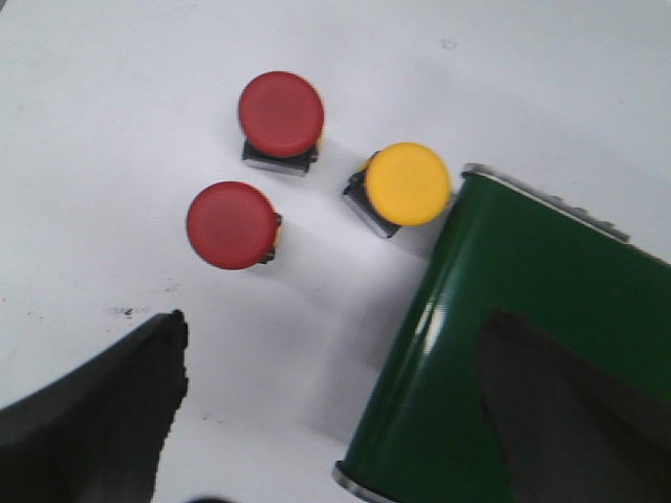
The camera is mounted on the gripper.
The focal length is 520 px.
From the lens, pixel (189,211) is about 22 cm away.
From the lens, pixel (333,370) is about 30 cm away.
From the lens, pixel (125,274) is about 29 cm away.
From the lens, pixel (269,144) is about 23 cm away.
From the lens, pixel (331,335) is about 30 cm away.
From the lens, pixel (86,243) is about 29 cm away.
